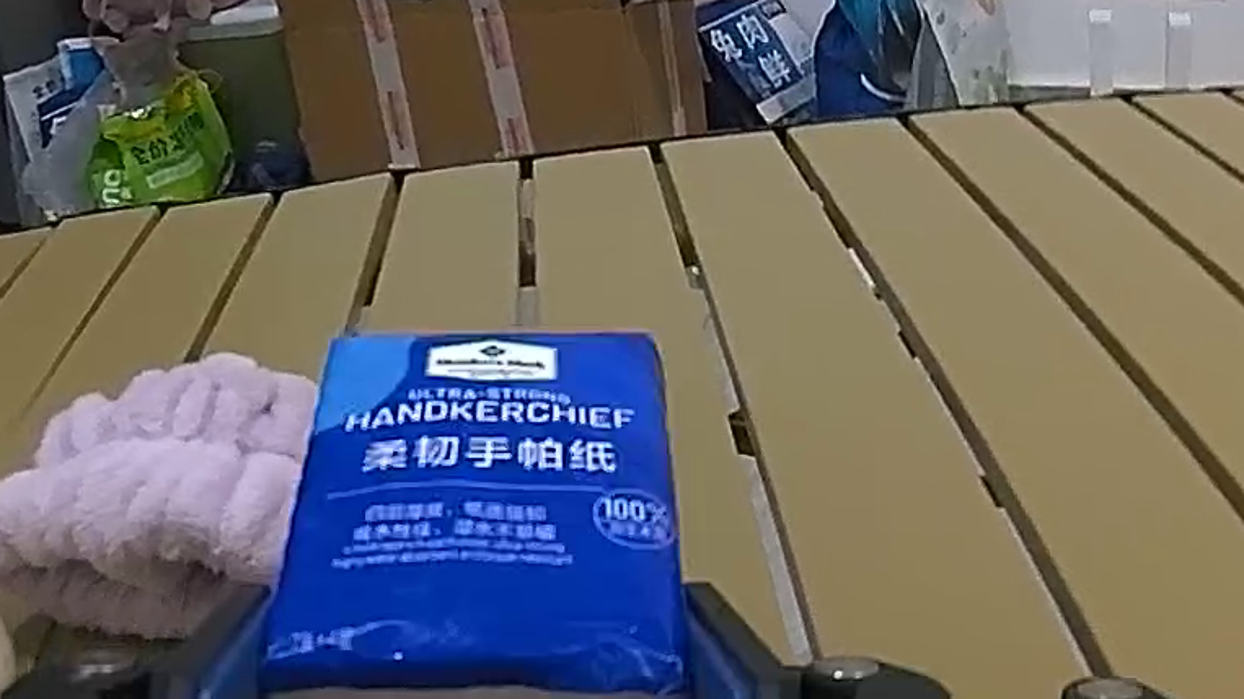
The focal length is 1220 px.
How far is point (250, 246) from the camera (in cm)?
52.8
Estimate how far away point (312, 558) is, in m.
0.134
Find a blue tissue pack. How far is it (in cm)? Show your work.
Pixel: (489, 505)
Edge pixels: (281, 565), (680, 565)
Size in the image = 680 - 281 = 399 px
True size ~ 4.5 cm
Depth = focal length * true size / size in the image = 1220 * 4.5 / 399 = 13.8 cm
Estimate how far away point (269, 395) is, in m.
0.276
